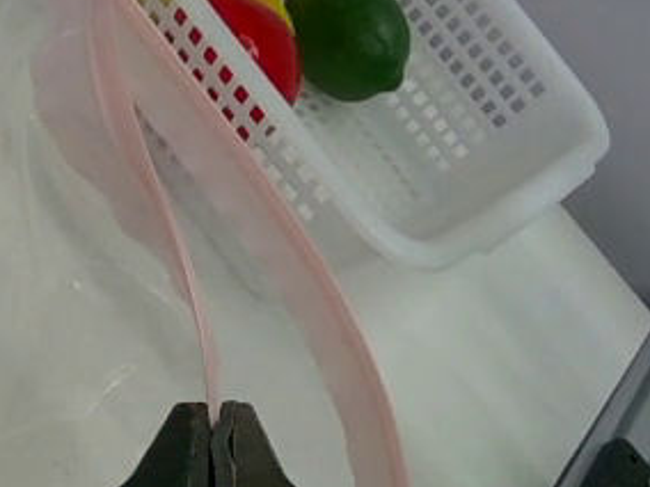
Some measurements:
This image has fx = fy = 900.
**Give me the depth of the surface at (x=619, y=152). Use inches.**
28.1 in.

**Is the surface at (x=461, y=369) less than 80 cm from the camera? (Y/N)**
Y.

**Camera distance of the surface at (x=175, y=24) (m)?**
0.371 m.

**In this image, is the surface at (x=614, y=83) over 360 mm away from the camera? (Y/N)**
Y.

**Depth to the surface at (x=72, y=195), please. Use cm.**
40.0 cm.

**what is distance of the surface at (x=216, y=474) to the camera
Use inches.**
4.3 in.

